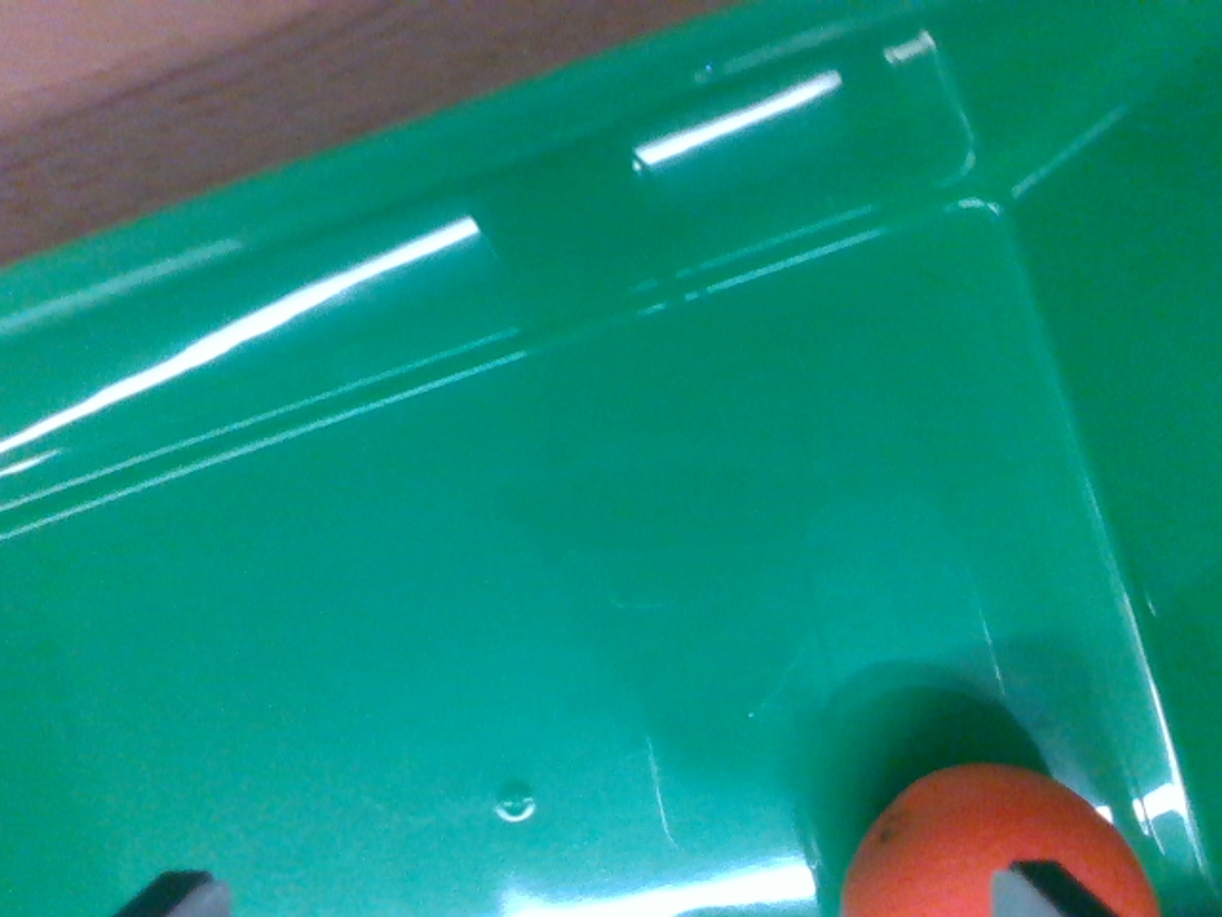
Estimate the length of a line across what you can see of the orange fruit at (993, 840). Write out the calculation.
Actual size ~ 5.9 cm
Edges: (862, 840), (1123, 840)
Size in pixels = 1123 - 862 = 261 px
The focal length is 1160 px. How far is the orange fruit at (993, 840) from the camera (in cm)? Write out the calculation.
Distance = focal length * actual size / size in pixels = 1160 * 5.9 / 261 = 26.2 cm
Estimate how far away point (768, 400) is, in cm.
30.9
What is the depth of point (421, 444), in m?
0.312
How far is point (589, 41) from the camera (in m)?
0.305
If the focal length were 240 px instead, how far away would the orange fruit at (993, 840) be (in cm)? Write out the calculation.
Distance = focal length * actual size / size in pixels = 240 * 5.9 / 261 = 5.4 cm
